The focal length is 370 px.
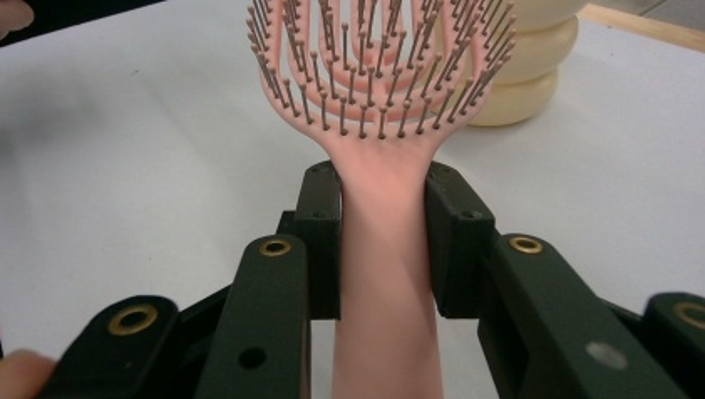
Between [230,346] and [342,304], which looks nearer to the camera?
[230,346]

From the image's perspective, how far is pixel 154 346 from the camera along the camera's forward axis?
0.05 m

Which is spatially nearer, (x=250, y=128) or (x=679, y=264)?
(x=679, y=264)

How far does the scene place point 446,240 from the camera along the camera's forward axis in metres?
0.08

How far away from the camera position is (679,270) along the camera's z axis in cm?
17.3

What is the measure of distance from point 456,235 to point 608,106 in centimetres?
25.9

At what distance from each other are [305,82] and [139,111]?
0.25 m

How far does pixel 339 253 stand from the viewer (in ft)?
0.27

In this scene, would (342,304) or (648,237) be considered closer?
(342,304)

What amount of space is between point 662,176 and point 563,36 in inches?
4.02

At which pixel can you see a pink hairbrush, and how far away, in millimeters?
(379, 99), 92 millimeters

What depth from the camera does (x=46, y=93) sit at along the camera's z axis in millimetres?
309

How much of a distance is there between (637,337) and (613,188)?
182 mm

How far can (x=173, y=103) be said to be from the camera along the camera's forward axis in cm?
29.1

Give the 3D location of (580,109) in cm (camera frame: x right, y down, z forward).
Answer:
(16.5, -6.5, 26.2)

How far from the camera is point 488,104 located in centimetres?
23.3

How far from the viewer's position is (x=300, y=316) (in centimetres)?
5.6

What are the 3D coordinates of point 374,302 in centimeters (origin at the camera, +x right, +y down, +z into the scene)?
(0.5, 2.6, 9.0)
